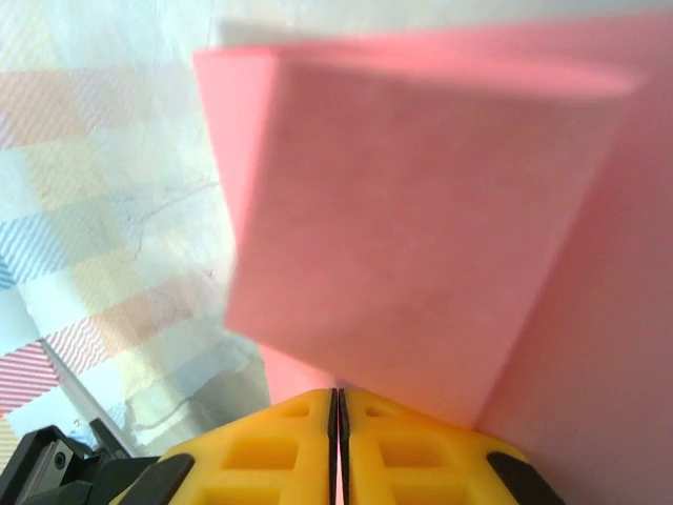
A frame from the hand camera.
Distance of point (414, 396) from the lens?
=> Approx. 73 mm.
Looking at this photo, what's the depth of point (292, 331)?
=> Approx. 87 mm.
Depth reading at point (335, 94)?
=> Approx. 59 mm.
